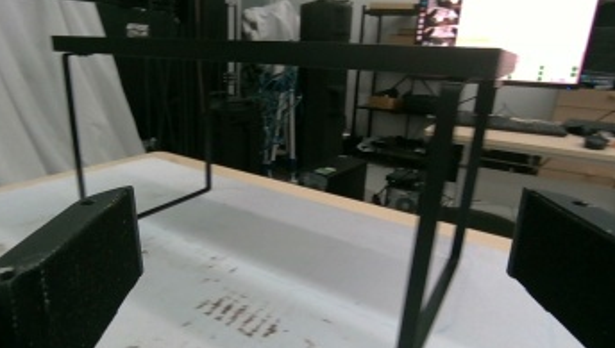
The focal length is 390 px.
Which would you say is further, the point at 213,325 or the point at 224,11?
the point at 224,11

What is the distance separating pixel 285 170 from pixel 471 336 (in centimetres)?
251.5

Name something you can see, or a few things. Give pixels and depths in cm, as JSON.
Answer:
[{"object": "bright screen", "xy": [506, 31], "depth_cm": 149.5}]

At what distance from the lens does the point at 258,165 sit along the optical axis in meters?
2.452

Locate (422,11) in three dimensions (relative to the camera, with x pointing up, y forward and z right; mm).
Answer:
(677, 1641, 477)

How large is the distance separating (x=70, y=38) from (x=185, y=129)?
1187mm

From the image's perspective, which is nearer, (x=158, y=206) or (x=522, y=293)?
(x=522, y=293)

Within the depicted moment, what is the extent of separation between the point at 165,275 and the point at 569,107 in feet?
8.021

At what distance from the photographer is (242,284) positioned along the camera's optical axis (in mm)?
360

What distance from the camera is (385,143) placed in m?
3.335

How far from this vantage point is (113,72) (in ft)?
6.079

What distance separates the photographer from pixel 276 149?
8.554 feet

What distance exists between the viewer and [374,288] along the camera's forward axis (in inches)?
14.61

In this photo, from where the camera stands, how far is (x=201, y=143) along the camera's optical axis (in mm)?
1560

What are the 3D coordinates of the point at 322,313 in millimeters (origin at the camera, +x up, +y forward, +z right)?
(-118, 329, 13)

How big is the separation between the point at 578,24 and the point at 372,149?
76.74 inches

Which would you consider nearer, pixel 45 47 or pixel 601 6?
pixel 601 6

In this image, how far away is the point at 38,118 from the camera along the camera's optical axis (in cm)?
163.6
